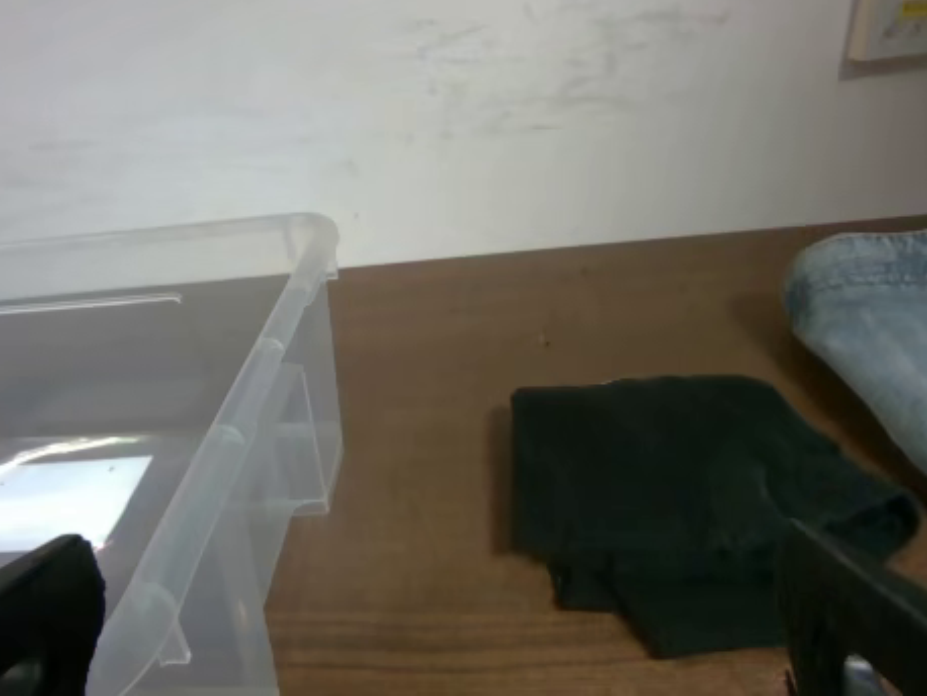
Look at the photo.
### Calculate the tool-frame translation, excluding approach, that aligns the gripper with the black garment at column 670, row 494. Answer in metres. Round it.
right 0.11 metres; down 0.11 metres

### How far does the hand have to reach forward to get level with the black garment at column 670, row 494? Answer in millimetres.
159 millimetres

